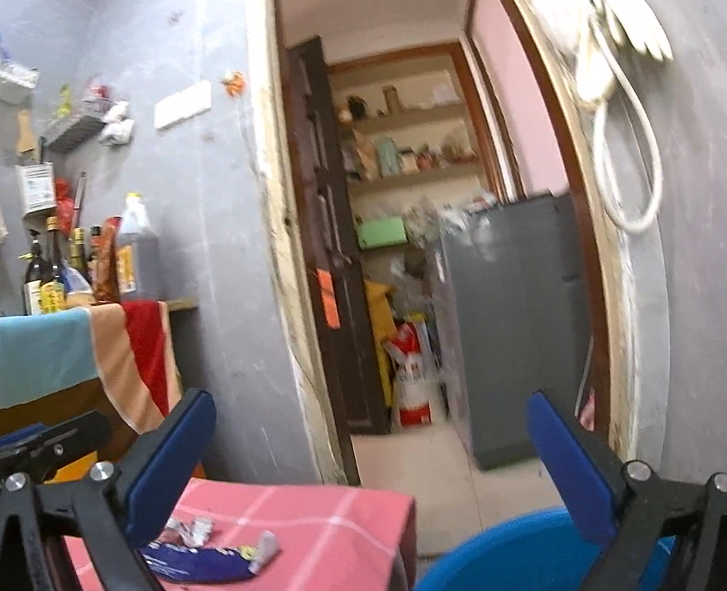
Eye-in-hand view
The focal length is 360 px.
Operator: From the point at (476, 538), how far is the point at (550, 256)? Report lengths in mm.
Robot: approx. 914 millimeters
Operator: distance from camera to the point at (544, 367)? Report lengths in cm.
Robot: approx. 102.2 centimeters
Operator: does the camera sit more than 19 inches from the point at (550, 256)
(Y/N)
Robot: Y
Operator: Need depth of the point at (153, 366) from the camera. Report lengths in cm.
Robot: approx. 58.5 centimeters
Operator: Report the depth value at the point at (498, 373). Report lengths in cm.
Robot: approx. 103.9 centimeters
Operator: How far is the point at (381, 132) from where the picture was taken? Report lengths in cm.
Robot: approx. 201.5 centimeters
